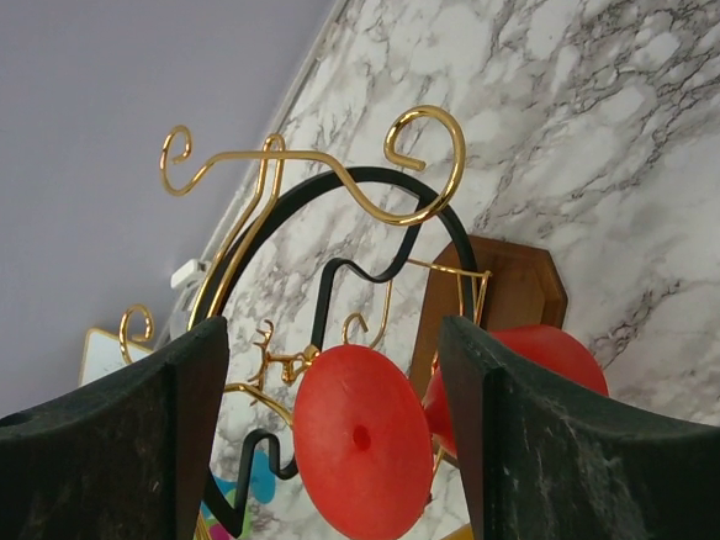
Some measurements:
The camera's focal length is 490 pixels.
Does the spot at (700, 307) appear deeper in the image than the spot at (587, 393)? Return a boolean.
True
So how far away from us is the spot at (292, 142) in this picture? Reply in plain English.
Measured from the camera, the spot at (292, 142) is 685 mm away.
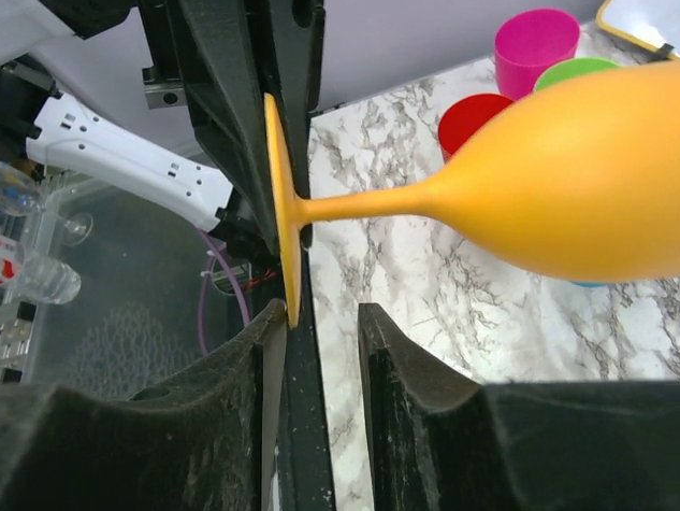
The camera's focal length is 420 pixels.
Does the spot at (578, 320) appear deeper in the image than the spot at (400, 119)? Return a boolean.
False
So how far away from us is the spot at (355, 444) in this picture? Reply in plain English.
Measured from the camera, the spot at (355, 444) is 473 mm away.
